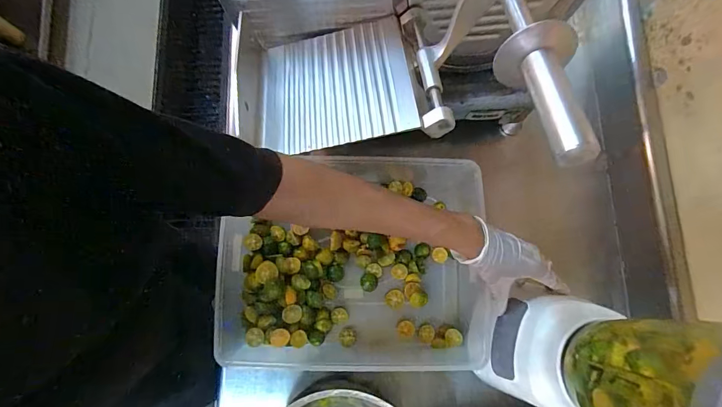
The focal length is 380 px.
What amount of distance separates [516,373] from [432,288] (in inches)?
6.87

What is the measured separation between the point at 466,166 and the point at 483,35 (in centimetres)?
19.0

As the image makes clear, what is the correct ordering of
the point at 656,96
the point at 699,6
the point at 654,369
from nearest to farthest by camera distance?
1. the point at 654,369
2. the point at 699,6
3. the point at 656,96

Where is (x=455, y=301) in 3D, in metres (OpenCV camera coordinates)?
(0.152, 0.158, 0.620)

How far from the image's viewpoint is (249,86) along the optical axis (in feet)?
1.854

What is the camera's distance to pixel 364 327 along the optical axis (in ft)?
2.020

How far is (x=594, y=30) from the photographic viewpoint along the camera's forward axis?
0.709m

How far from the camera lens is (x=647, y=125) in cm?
62.4

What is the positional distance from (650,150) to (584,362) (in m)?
0.425

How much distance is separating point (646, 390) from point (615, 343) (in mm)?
65

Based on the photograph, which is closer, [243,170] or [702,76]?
[243,170]

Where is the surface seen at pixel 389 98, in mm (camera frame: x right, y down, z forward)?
(39, -145, 532)

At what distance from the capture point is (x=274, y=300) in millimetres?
585

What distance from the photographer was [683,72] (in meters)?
0.548

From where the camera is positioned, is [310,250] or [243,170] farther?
[310,250]

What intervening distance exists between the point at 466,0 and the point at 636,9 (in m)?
0.415

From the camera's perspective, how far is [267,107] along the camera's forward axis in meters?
0.577

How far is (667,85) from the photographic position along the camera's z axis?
1.868 feet

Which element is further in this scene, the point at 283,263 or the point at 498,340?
the point at 283,263

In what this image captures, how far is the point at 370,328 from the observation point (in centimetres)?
61.4

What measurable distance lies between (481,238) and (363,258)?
0.217 m

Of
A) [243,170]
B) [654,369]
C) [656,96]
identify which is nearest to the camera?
[654,369]

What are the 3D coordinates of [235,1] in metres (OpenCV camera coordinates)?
(-0.161, -0.258, 0.488)
